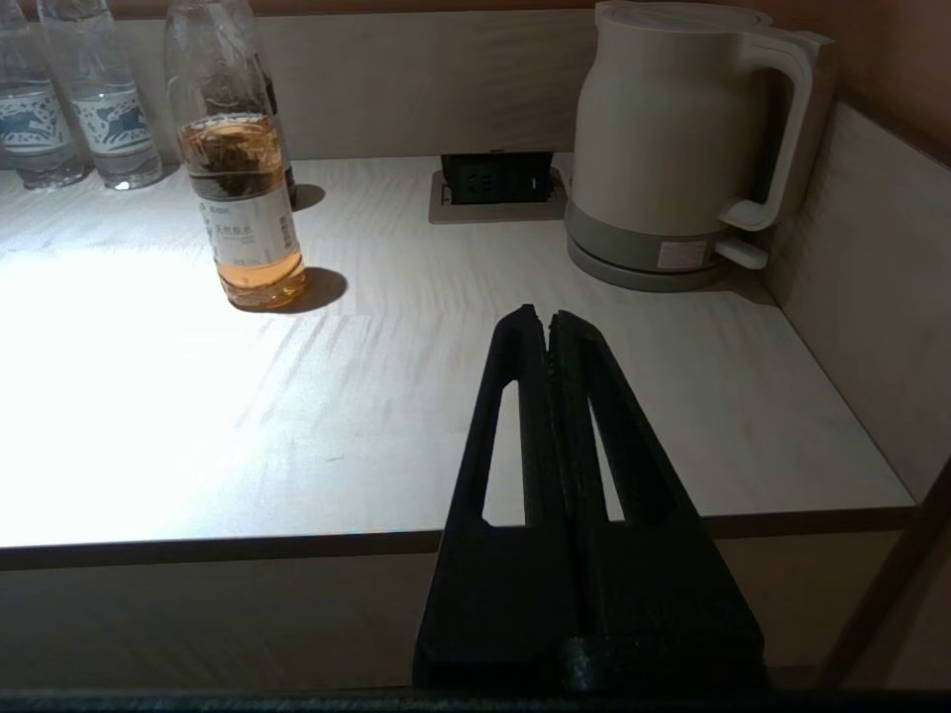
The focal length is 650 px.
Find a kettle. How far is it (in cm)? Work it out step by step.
Position in the image: (672, 102)
Edges: (576, 128), (809, 170)
Apparent size = √((809 − 576)² + (170 − 128)²) = 237 px
Physical size ≈ 16.8 cm
Depth = focal length × physical size / apparent size = 650 × 16.8 / 237 = 46.1 cm
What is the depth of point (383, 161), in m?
0.726
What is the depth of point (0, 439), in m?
0.380
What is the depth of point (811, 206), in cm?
42.4
